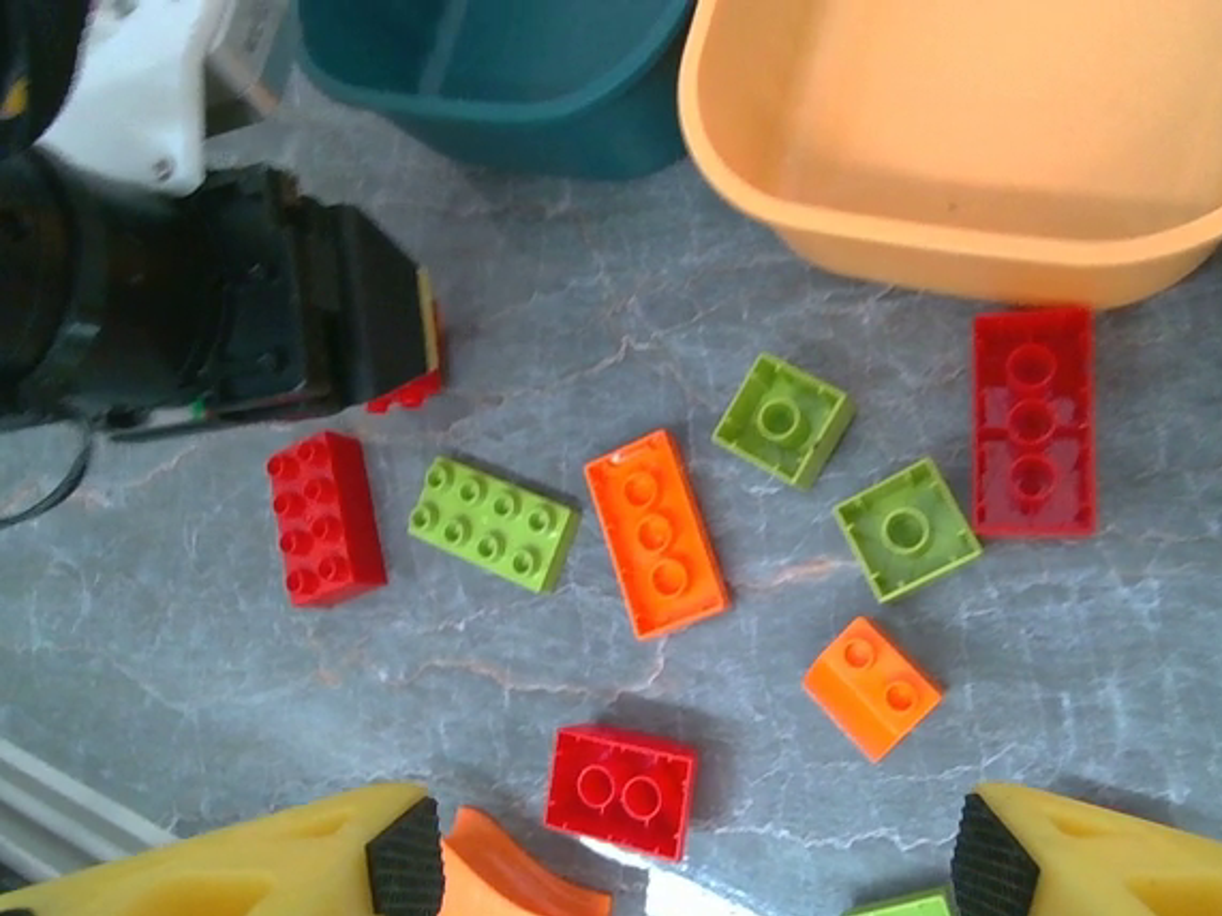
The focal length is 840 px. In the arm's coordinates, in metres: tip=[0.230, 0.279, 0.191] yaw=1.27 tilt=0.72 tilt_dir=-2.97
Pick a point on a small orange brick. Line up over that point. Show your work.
Small orange brick: pixel (872, 688)
Going straight down, the gripper lands at: (897, 722)
Offset right in the image ≈ -0.006 m
Offset up in the image ≈ 0.009 m
Image right, in the arm's axes = (cos(yaw), sin(yaw)) = (cos(1.27), sin(1.27)) = (0.296, 0.955)
Image up, in the arm's axes = (-sin(yaw), cos(yaw)) = (-0.955, 0.296)
Move = offset right * image right + offset up * image up = -0.006 * (0.296, 0.955) + 0.009 * (-0.955, 0.296) = (-0.010, -0.003) m
Target = tip + move = (0.230, 0.279) + (-0.010, -0.003) = (0.220, 0.276) m
Distance to move = sqrt((-0.010)^2 + (-0.003)^2) = 0.010 m
Lined up already (within 0.02 m)? 0.010 < 0.02, so yes
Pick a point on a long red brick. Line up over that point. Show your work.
Long red brick: pixel (1034, 420)
Going straight down, the gripper lands at: (897, 722)
Offset right in the image ≈ 0.041 m
Offset up in the image ≈ 0.083 m
Image right, in the arm's axes = (cos(yaw), sin(yaw)) = (cos(1.27), sin(1.27)) = (0.296, 0.955)
Image up, in the arm's axes = (-sin(yaw), cos(yaw)) = (-0.955, 0.296)
Move = offset right * image right + offset up * image up = 0.041 * (0.296, 0.955) + 0.083 * (-0.955, 0.296) = (-0.067, 0.064) m
Target = tip + move = (0.230, 0.279) + (-0.067, 0.064) = (0.163, 0.343) m
Distance to move = sqrt((-0.067)^2 + 0.064^2) = 0.093 m
Lined up already (within 0.02 m)? 0.093 >= 0.02, so no
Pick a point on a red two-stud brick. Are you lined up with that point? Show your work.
Red two-stud brick: pixel (621, 790)
Going straight down, the gripper lands at: (897, 722)
Offset right in the image ≈ -0.086 m
Offset up in the image ≈ -0.024 m
Image right, in the arm's axes = (cos(yaw), sin(yaw)) = (cos(1.27), sin(1.27)) = (0.296, 0.955)
Image up, in the arm's axes = (-sin(yaw), cos(yaw)) = (-0.955, 0.296)
Move = offset right * image right + offset up * image up = -0.086 * (0.296, 0.955) + (-0.024) * (-0.955, 0.296) = (-0.003, -0.089) m
Target = tip + move = (0.230, 0.279) + (-0.003, -0.089) = (0.227, 0.190) m
Distance to move = sqrt((-0.003)^2 + (-0.089)^2) = 0.089 m
Lined up (within 0.02 m)? 0.089 >= 0.02, so no
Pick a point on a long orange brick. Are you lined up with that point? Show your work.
Long orange brick: pixel (658, 533)
Going straight down, the gripper lands at: (897, 722)
Offset right in the image ≈ -0.079 m
Offset up in the image ≈ 0.058 m
Image right, in the arm's axes = (cos(yaw), sin(yaw)) = (cos(1.27), sin(1.27)) = (0.296, 0.955)
Image up, in the arm's axes = (-sin(yaw), cos(yaw)) = (-0.955, 0.296)
Move = offset right * image right + offset up * image up = -0.079 * (0.296, 0.955) + 0.058 * (-0.955, 0.296) = (-0.079, -0.058) m
Target = tip + move = (0.230, 0.279) + (-0.079, -0.058) = (0.151, 0.221) m
Distance to move = sqrt((-0.079)^2 + (-0.058)^2) = 0.098 m
Lined up (within 0.02 m)? 0.098 >= 0.02, so no
